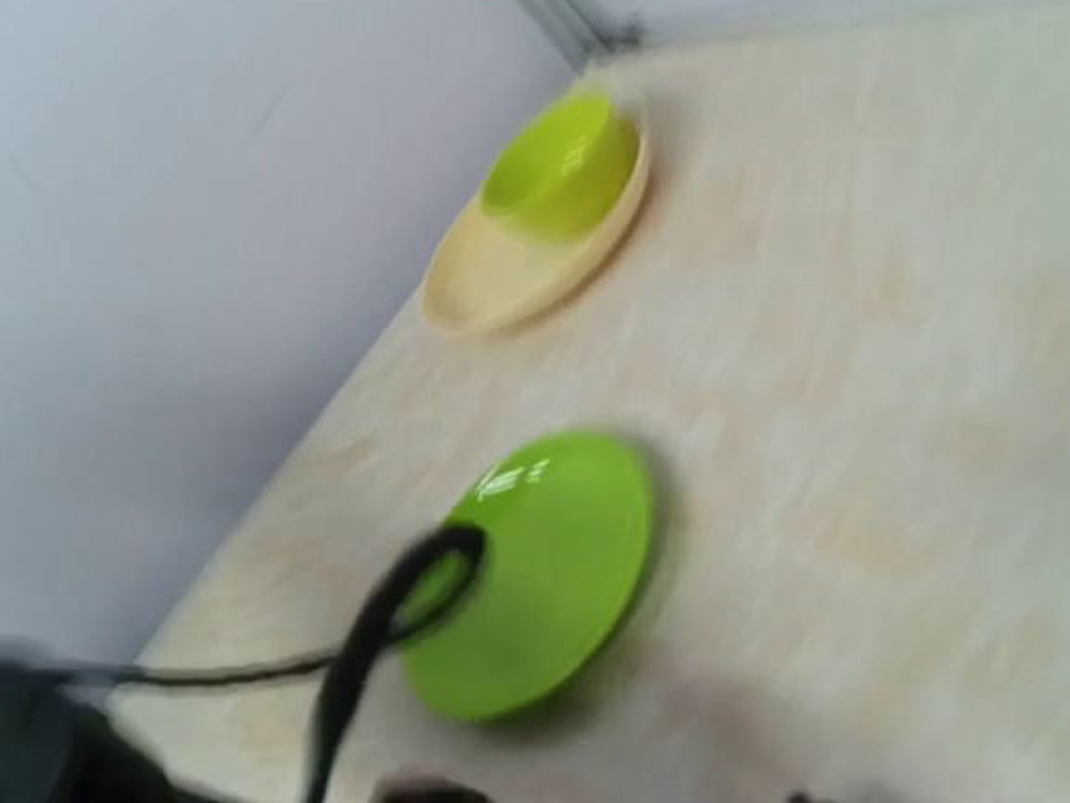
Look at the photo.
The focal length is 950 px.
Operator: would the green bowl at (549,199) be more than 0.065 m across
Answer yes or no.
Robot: yes
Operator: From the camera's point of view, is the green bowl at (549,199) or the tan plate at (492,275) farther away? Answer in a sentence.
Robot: The tan plate is the farther one.
